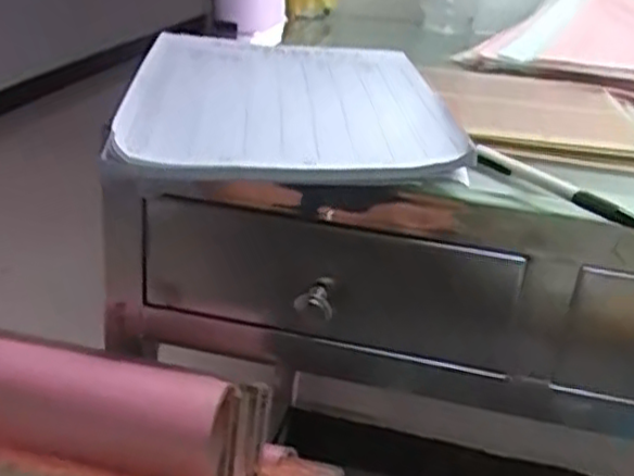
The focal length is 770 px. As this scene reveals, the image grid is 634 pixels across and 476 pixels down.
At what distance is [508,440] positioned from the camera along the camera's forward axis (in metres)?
1.269

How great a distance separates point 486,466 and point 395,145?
97.3 cm

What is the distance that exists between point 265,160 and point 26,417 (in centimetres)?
26.1

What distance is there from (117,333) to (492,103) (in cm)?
34.5

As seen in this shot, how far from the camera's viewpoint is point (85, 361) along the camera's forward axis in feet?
1.658

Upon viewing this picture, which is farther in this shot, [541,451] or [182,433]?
[541,451]

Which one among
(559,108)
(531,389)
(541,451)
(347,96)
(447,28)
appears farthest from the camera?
(541,451)

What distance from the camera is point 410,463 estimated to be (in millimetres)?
1297

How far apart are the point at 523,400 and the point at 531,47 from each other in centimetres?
43.6

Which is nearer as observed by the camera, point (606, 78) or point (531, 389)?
point (531, 389)

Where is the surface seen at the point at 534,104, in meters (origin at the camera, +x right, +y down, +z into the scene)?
(0.180, -0.110, 0.642)

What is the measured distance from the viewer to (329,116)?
509mm

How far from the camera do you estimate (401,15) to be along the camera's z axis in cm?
94.7

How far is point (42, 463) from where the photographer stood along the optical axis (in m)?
0.541

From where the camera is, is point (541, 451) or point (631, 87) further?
point (541, 451)

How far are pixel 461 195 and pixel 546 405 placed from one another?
0.161m

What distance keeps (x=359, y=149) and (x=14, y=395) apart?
0.941 feet

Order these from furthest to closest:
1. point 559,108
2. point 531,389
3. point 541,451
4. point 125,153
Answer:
point 541,451 → point 559,108 → point 531,389 → point 125,153

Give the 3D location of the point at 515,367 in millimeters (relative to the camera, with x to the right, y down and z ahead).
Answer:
(126, 83, 493)

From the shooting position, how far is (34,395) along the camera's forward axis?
20.37 inches

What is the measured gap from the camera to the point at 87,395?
1.671 ft

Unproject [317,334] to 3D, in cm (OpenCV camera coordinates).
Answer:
(0.0, 6.4, 51.5)

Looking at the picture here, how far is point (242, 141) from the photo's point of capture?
46.3cm
